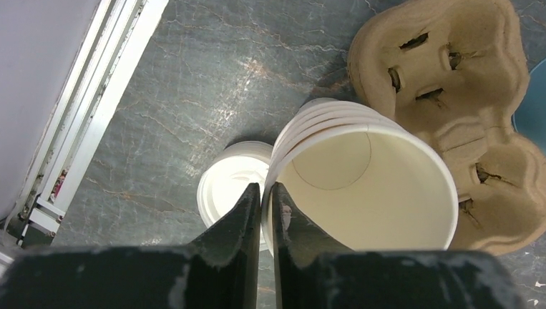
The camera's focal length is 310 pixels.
<question>Please determine how far apart the brown pulp cup carrier at (x=456, y=86) and the spot at (x=377, y=124) are.</question>
<answer>0.160 meters.</answer>
<question>Which sits in front relative to the camera, the spot at (x=342, y=143) or the brown pulp cup carrier at (x=456, y=86)?</question>
<answer>The spot at (x=342, y=143).</answer>
<question>What is the Euclidean distance between the spot at (x=267, y=161) and the spot at (x=390, y=288)?</question>
<answer>0.240 meters.</answer>
<question>Which of the spot at (x=267, y=161) and the spot at (x=390, y=288) is at the front, depth-wise?</question>
<answer>The spot at (x=390, y=288).</answer>
<question>Let me know the depth of the spot at (x=186, y=6).</question>
<answer>0.284 meters.</answer>
<question>0.4 meters — is the spot at (x=75, y=21) closer than that to the camera? (yes/no)</question>
<answer>Yes.</answer>
<question>Of the spot at (x=377, y=178) and the spot at (x=377, y=124), which one is farther from the camera?</question>
<answer>The spot at (x=377, y=178).</answer>
